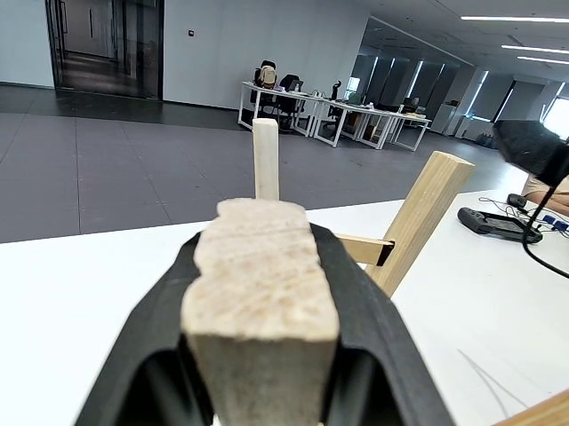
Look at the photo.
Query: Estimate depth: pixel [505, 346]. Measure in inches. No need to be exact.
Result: Around 15 in
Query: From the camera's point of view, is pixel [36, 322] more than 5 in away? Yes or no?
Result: Yes
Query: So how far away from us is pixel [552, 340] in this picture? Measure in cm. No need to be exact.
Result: Around 41 cm
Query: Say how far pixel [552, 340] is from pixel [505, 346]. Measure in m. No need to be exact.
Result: Around 0.10 m
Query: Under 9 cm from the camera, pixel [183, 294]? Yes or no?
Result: Yes
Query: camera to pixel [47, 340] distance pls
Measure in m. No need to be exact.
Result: Around 0.26 m
